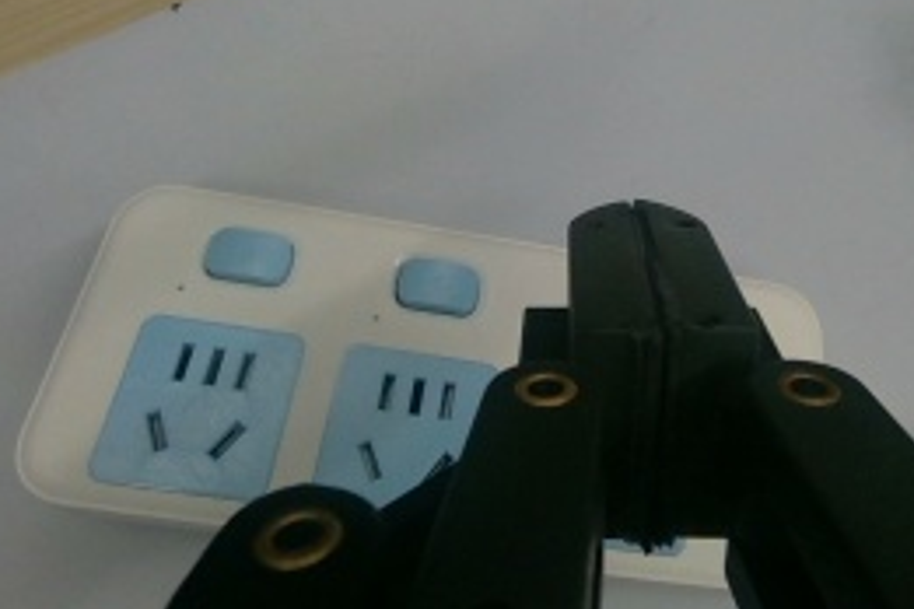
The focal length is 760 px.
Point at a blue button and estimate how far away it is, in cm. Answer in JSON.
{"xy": [246, 253], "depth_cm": 16.8}
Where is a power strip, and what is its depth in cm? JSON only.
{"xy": [288, 341], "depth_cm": 16.2}
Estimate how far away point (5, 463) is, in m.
0.171
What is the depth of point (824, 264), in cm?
22.7
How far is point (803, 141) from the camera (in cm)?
24.5
